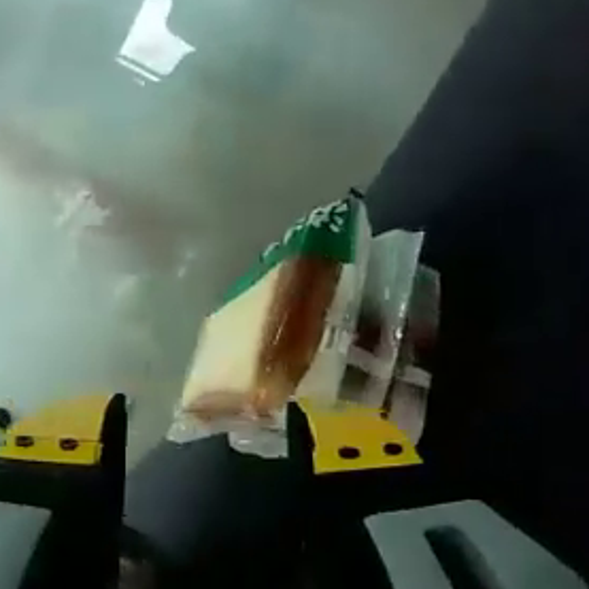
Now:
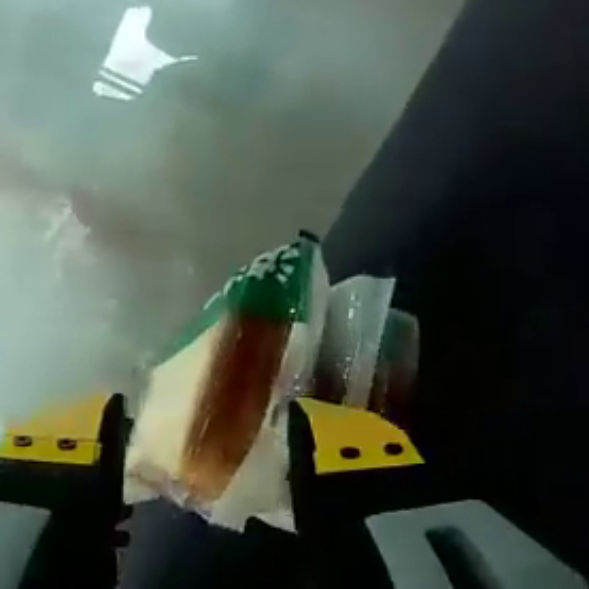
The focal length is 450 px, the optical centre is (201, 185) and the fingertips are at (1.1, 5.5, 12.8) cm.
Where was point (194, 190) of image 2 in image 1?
[214, 179]
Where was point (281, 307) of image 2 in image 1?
[335, 249]
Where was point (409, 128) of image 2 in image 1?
[420, 134]
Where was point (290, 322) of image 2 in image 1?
[341, 262]
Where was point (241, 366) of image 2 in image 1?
[301, 302]
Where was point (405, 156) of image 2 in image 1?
[415, 161]
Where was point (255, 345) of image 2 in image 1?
[312, 283]
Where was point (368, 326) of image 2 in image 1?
[401, 276]
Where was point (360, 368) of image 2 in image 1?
[393, 315]
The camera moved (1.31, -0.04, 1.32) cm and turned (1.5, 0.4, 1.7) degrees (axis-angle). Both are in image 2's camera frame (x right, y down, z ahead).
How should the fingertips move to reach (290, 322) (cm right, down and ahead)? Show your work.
In image 1: (341, 262)
Lens distortion: too large to triangulate
Estimated depth ~ 14.2 cm
Right of the camera ~ 2.9 cm
Down from the camera ~ 4.5 cm
Offset = (right, down, depth) - fingertips = (2.9, 4.5, 14.2) - (1.1, 5.5, 12.8) = (1.8, -1.0, 1.4) cm
Is that point where the fingertips would close? maybe
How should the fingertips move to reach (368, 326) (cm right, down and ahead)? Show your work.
In image 1: (401, 276)
Lens distortion: too large to triangulate
Estimated depth ~ 15.8 cm
Right of the camera ~ 6.4 cm
Down from the camera ~ 5.4 cm
Offset = (right, down, depth) - fingertips = (6.4, 5.4, 15.8) - (1.1, 5.5, 12.8) = (5.3, -0.1, 3.0) cm
Is that point where the fingertips would close? no
